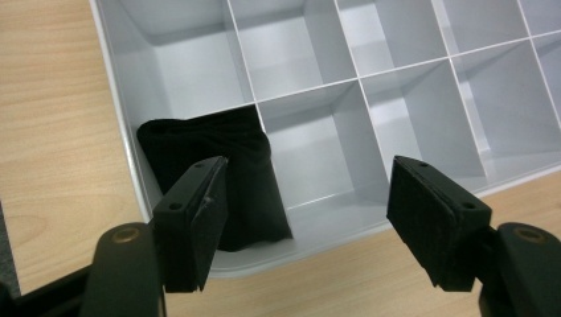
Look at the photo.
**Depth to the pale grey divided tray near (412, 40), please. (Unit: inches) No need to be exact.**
8

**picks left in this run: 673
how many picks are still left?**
673 picks

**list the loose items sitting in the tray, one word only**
Cloth

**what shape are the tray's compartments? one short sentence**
They're roughly rectangular.

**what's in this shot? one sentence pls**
A robot gripper is held over a pale grey divided tray on a wood-look surface, with a folded black cloth in one compartment.

